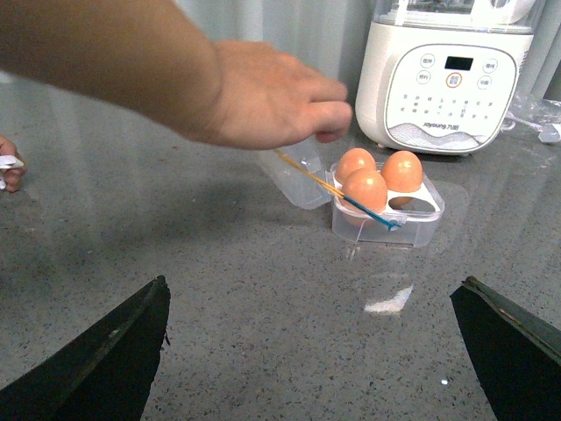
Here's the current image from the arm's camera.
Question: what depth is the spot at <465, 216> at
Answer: 37.7 cm.

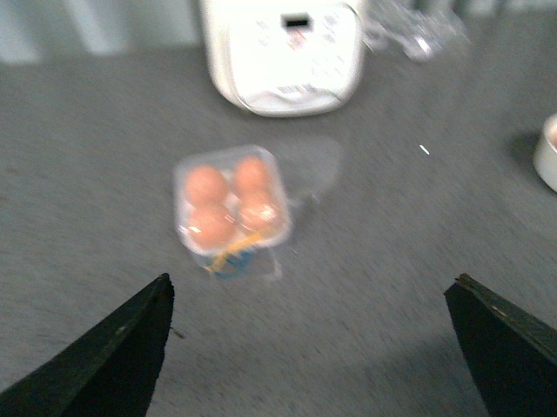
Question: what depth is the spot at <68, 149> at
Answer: 47.7 cm.

